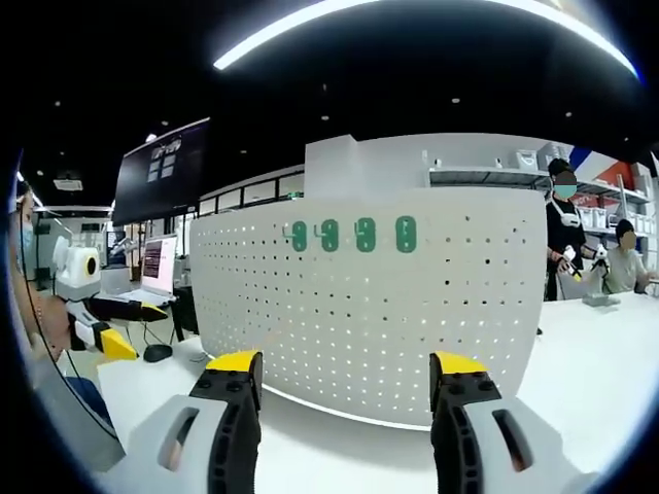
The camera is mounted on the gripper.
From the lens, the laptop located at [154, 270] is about 0.66 metres away.
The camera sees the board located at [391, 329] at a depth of 0.27 metres.
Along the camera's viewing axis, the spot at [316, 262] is 0.31 metres out.
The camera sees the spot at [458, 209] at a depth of 0.23 metres.
